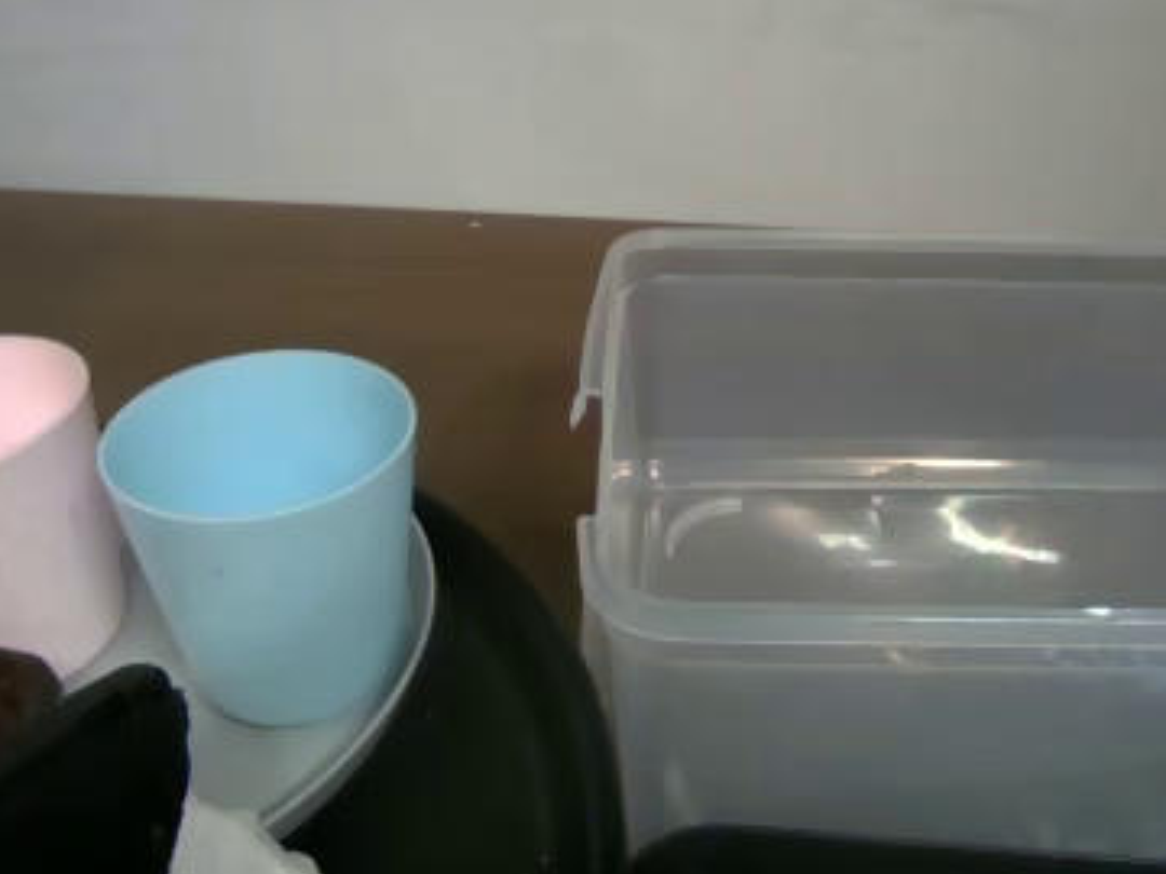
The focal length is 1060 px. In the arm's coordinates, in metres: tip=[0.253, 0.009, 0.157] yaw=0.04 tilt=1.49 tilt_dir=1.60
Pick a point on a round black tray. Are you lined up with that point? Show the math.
Round black tray: pixel (471, 830)
Spot straight below the gripper: below the image
Error right in the image ≈ -0.051 m
Error up in the image ≈ 0.108 m
Image right, in the arm's axes = (cos(yaw), sin(yaw)) = (cos(0.04), sin(0.04)) = (0.999, 0.040)
Image up, in the arm's axes = (-sin(yaw), cos(yaw)) = (-0.040, 0.999)
Move = error right * image right + error up * image up = -0.051 * (0.999, 0.040) + 0.108 * (-0.040, 0.999) = (-0.055, 0.106) m
Target = tip + move = (0.253, 0.009) + (-0.055, 0.106) = (0.198, 0.115) m
Length of the move = sqrt((-0.055)^2 + 0.106^2) = 0.119 m
Lined up (within 0.02 m)? 0.119 >= 0.02, so no
